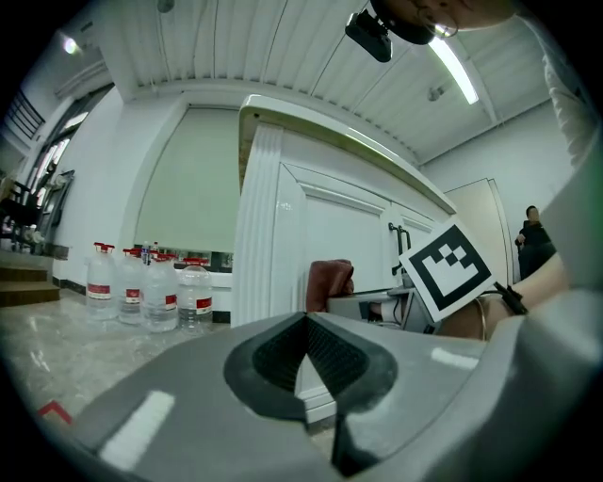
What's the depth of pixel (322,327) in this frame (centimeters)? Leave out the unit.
8.6
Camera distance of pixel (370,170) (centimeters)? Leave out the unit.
31.4
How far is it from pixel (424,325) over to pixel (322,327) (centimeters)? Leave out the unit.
8.8
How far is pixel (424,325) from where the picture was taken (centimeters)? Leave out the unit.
8.5
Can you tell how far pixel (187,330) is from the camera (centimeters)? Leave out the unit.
69.2
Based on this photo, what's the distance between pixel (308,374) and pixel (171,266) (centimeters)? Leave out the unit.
108.6
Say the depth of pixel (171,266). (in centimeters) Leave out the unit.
76.8
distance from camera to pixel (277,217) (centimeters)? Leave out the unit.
20.6
